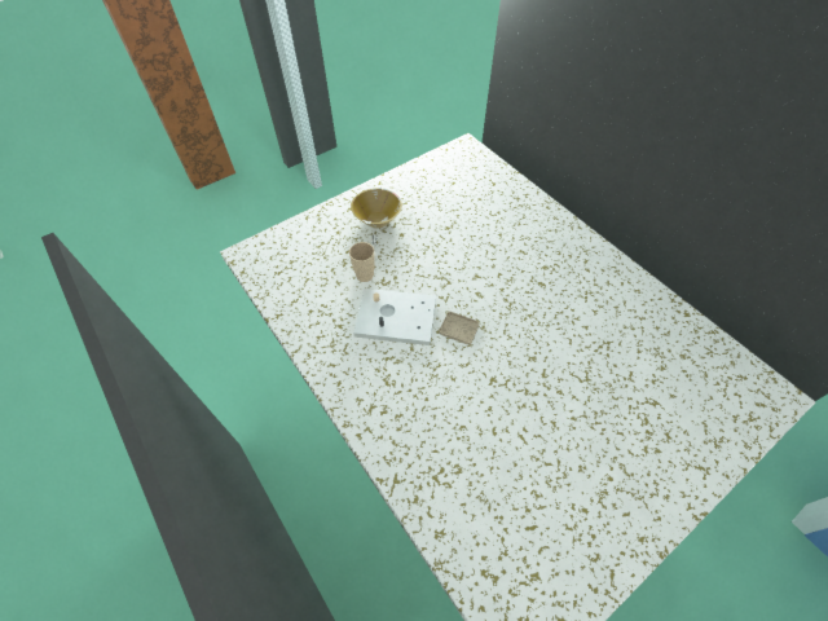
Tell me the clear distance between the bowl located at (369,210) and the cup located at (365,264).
Approximately 3.2 inches.

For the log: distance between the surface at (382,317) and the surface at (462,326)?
Approximately 6.4 inches.

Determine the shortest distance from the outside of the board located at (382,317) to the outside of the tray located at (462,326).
Approximately 0.6 inches.

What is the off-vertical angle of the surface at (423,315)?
Approximately 90°.

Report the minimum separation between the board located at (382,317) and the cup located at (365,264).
Approximately 1.0 inches.

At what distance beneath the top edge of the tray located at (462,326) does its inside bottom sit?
Approximately 0.3 inches.

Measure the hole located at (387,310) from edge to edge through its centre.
Approximately 1.2 inches.

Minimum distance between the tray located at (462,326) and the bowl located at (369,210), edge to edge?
Approximately 9.9 inches.

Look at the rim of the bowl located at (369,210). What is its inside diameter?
Approximately 4.2 inches.

